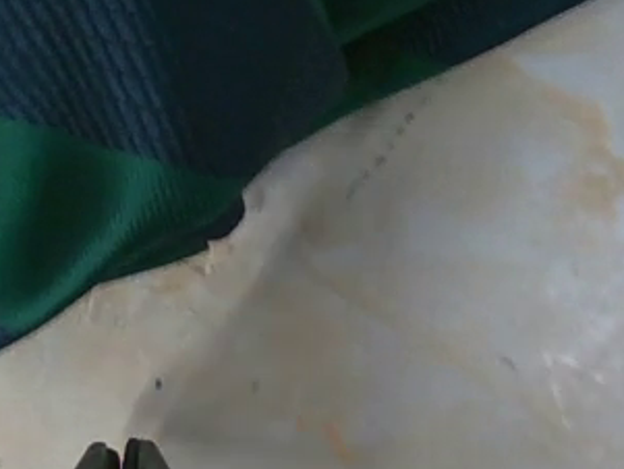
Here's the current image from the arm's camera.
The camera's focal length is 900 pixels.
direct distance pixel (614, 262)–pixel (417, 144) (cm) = 3
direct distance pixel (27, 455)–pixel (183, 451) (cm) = 3
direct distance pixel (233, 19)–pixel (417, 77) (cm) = 4
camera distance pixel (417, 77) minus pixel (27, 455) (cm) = -2
